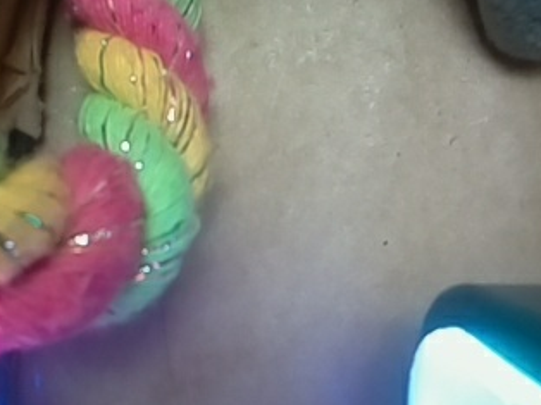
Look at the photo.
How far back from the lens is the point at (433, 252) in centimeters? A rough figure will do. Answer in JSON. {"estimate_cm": 9}
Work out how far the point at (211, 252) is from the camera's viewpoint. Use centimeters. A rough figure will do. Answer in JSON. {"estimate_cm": 9}
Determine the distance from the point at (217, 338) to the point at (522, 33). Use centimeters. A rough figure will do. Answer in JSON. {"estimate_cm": 7}
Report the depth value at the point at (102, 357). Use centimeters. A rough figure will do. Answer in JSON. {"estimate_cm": 9}
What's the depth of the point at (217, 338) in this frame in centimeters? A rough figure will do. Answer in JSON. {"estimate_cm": 9}
